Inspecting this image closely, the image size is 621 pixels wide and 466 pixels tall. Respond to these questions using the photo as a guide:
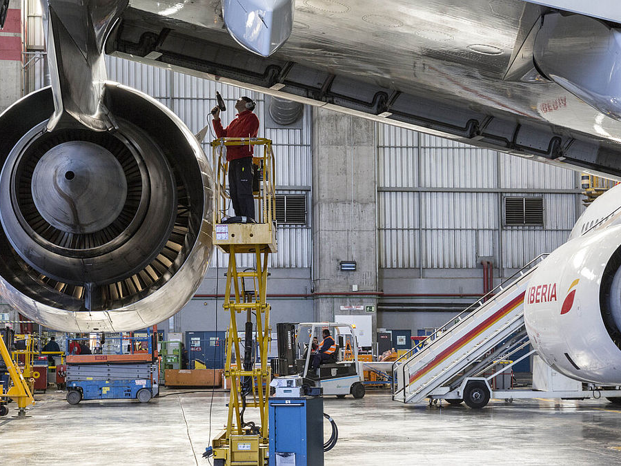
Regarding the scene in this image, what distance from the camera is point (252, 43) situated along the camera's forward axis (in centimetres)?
270

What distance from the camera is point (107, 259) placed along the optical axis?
541cm

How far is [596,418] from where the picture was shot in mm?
17735

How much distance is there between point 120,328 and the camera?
554 centimetres

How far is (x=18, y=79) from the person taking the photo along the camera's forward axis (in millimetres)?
28199

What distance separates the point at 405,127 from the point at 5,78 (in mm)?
25495

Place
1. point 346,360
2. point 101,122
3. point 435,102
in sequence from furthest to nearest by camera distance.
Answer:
point 346,360 > point 435,102 > point 101,122

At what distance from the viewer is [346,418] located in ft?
59.8

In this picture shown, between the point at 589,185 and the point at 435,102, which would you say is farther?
the point at 589,185

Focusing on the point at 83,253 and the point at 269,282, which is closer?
the point at 83,253

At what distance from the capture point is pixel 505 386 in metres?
25.2

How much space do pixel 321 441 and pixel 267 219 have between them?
328 cm

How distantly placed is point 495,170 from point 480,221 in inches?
90.5

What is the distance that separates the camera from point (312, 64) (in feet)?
18.4

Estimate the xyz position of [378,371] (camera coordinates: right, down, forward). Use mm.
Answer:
(2355, 4777, 26671)

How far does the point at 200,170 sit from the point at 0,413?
15527mm

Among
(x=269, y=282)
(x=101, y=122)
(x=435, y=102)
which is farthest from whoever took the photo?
(x=269, y=282)

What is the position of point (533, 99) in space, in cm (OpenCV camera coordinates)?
(163, -97, 559)

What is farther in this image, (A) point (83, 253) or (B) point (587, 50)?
(A) point (83, 253)

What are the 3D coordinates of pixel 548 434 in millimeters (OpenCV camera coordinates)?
(4601, 3891, 14731)

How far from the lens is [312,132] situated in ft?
105

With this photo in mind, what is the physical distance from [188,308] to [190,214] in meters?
25.9

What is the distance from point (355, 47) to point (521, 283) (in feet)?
53.8
